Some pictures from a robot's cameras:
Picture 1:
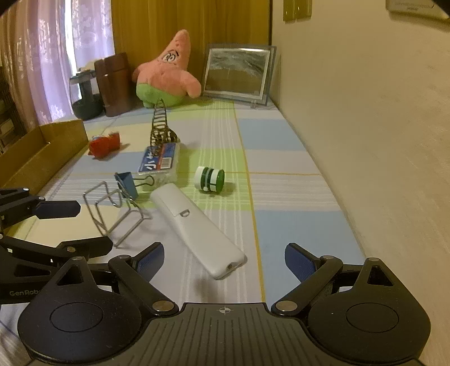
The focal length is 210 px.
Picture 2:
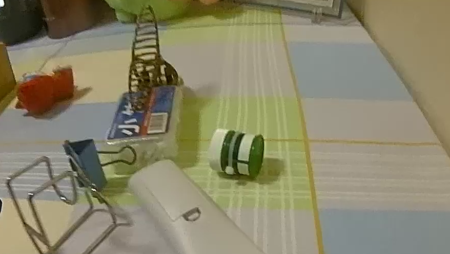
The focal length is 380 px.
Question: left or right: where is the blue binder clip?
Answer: Left

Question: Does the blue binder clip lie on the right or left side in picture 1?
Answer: Left

